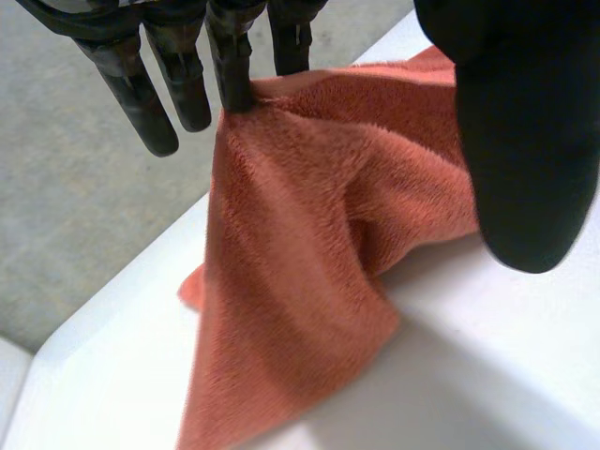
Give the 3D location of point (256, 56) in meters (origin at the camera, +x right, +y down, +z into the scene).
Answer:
(-0.082, -0.316, 0.674)

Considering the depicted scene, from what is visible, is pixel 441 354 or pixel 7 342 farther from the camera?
pixel 7 342

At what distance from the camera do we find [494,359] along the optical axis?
173mm

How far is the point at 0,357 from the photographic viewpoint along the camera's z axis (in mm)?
551

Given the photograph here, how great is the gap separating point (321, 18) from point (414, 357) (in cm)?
69.8

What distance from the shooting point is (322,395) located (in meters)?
0.213

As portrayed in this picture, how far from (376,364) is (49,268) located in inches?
24.06

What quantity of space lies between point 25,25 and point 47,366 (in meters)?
0.493

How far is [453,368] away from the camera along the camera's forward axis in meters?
0.182

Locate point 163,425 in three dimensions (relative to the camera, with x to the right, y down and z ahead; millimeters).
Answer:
(-106, 152, 281)

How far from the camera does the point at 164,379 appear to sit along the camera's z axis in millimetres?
325

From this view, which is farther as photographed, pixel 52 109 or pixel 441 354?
pixel 52 109

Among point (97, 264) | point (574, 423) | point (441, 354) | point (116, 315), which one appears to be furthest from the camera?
point (97, 264)

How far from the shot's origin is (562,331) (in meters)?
0.165

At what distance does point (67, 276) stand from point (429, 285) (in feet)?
2.043

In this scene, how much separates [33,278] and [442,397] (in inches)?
26.19

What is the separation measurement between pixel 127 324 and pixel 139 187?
0.880 feet

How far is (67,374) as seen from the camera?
0.469m

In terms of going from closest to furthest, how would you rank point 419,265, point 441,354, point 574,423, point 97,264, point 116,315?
point 574,423 → point 441,354 → point 419,265 → point 116,315 → point 97,264

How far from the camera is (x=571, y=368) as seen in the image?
0.502ft

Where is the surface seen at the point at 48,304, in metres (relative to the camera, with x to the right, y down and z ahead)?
(-0.429, 0.129, 0.620)

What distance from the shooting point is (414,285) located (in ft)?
0.769

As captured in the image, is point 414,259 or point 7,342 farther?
point 7,342
